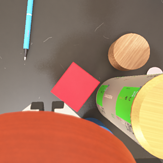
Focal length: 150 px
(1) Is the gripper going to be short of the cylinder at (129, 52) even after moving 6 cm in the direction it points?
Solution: yes
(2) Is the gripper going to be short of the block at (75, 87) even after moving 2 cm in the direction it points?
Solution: yes
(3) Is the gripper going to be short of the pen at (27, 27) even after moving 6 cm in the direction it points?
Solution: yes
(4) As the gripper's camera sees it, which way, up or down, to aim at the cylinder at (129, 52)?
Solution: Up, toward the cylinder at (129, 52).
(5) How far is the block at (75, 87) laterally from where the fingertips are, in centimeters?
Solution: My estimate is 2.8 cm right.
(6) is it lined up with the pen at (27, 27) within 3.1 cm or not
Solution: no
